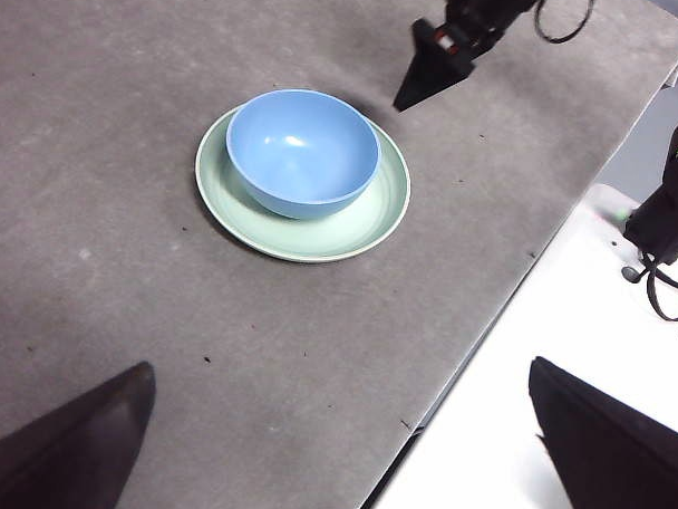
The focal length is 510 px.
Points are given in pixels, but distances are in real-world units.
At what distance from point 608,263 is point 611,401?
466mm

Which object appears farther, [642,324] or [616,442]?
[642,324]

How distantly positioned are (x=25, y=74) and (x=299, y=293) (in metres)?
0.356

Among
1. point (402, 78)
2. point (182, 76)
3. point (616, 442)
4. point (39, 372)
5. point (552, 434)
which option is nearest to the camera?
point (616, 442)

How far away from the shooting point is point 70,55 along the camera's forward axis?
53.0 cm

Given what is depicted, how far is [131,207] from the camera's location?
0.445 metres

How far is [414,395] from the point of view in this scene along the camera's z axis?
1.316 ft

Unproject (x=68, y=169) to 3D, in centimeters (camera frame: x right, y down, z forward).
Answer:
(-24.0, -7.6, 45.5)

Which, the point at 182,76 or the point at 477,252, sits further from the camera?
the point at 182,76

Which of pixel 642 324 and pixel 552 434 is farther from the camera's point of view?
pixel 642 324

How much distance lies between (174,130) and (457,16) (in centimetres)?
28.4

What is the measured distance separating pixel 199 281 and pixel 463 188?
287 mm

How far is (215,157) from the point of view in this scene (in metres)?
0.472

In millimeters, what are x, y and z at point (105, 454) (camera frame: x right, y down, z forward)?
(-46, 40, 101)

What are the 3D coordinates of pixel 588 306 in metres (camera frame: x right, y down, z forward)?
(0.235, 0.049, 0.477)

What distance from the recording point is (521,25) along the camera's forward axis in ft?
2.364

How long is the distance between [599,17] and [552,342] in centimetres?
58.7

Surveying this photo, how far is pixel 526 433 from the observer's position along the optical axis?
15.81 inches

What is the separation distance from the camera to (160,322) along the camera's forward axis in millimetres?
394

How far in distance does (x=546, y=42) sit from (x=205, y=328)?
615 millimetres

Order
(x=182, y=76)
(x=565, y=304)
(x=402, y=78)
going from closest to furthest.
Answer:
(x=565, y=304)
(x=182, y=76)
(x=402, y=78)

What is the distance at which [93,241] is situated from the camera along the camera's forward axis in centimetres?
42.0

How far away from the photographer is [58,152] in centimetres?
46.3
